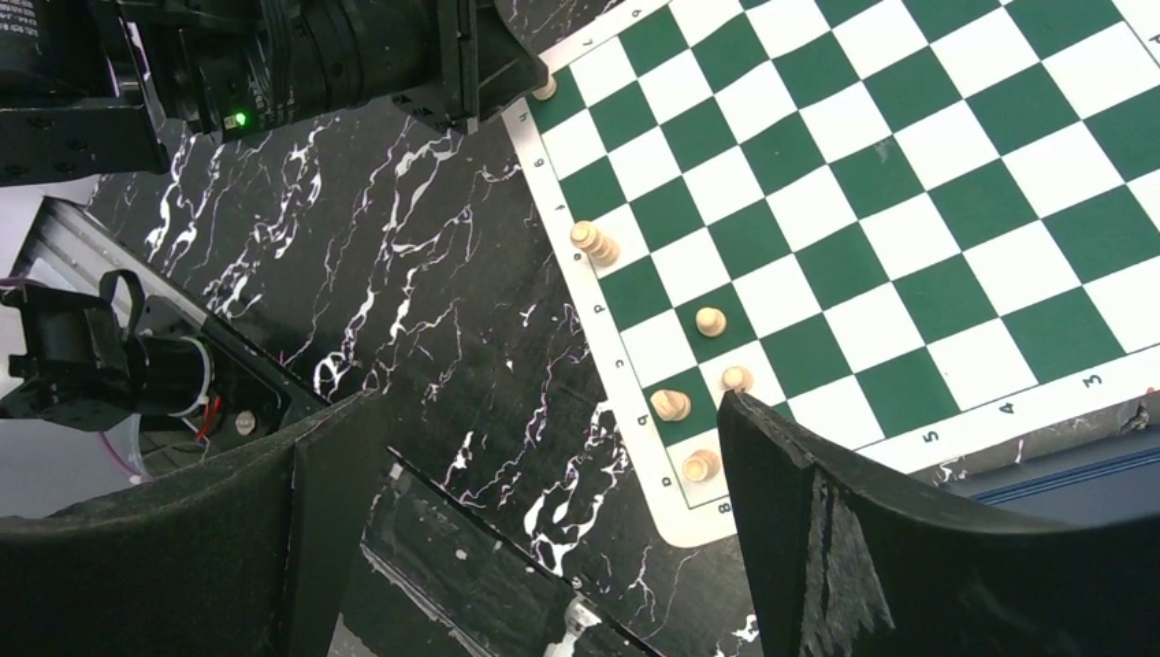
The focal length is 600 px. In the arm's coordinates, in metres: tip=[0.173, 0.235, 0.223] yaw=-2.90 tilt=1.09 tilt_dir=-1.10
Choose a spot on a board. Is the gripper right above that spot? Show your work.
Board: at (859, 170)
Going straight down, the gripper lands at: (709, 420)
Gap right in the image ≈ 0.089 m
Gap up in the image ≈ 0.135 m
Image right, in the arm's axes = (cos(yaw), sin(yaw)) = (cos(-2.90), sin(-2.90)) = (-0.971, -0.239)
Image up, in the arm's axes = (-sin(yaw), cos(yaw)) = (0.239, -0.971)
Move = gap right × image right + gap up × image up = 0.089 × (-0.971, -0.239) + 0.135 × (0.239, -0.971) = (-0.054, -0.152) m
Goal = tip + move = (0.173, 0.235) + (-0.054, -0.152) = (0.119, 0.083) m
Distance to move = √((-0.054)² + (-0.152)²) = 0.161 m
Lined up (within 0.02 m)? 0.161 ≥ 0.02, so no
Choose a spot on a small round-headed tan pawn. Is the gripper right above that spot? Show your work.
Small round-headed tan pawn: at (670, 403)
Going straight down, the gripper lands at: (709, 420)
Gap right in the image ≈ -0.013 m
Gap up in the image ≈ 0.008 m
Image right, in the arm's axes = (cos(yaw), sin(yaw)) = (cos(-2.90), sin(-2.90)) = (-0.971, -0.239)
Image up, in the arm's axes = (-sin(yaw), cos(yaw)) = (0.239, -0.971)
Move = gap right × image right + gap up × image up = -0.013 × (-0.971, -0.239) + 0.008 × (0.239, -0.971) = (0.015, -0.005) m
Goal = tip + move = (0.173, 0.235) + (0.015, -0.005) = (0.188, 0.230) m
Distance to move = √(0.015² + (-0.005)²) = 0.016 m
Lined up (within 0.02 m)? 0.016 < 0.02, so yes
